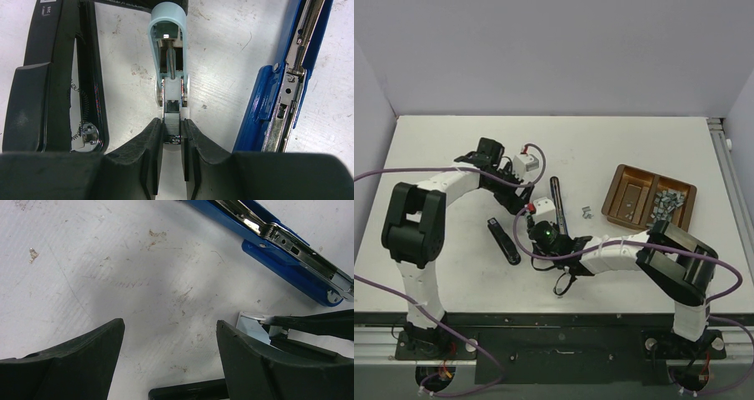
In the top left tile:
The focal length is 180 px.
am I lined up on the open blue stapler at pixel (x=288, y=83) to within 41 millimeters
True or false? -> False
Tell me how far the end effector's fingertips are from the silver staple strip at pixel (x=171, y=118). In mm, please. -> 6
Is the open black stapler at pixel (x=41, y=83) left or right of the robot hand? -> left
How far forward until the jaws are level with the open blue stapler at pixel (x=288, y=83) (mm)? -> 11
